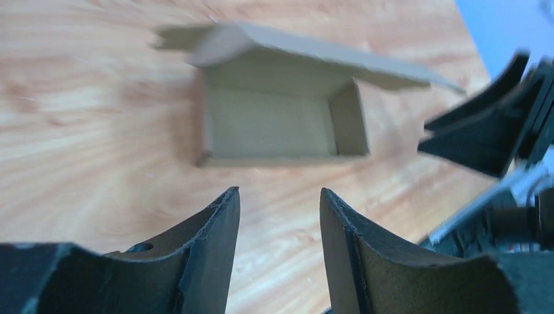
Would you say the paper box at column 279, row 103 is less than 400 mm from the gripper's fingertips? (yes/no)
yes
